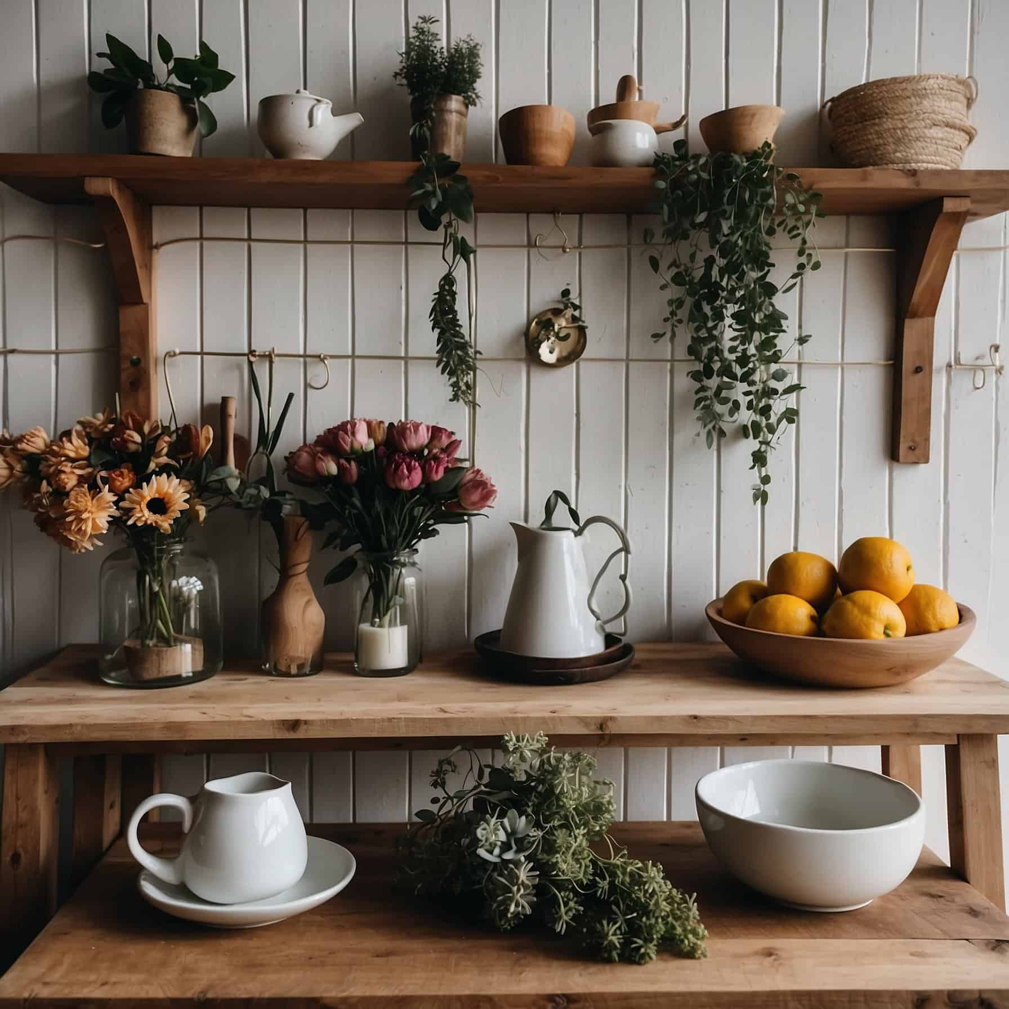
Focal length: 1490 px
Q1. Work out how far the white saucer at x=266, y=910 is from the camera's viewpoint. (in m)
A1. 1.35

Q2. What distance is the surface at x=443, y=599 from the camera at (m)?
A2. 1.70

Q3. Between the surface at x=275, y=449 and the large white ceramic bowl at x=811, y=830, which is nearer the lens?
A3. large white ceramic bowl at x=811, y=830

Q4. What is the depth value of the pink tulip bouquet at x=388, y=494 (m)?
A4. 1.55

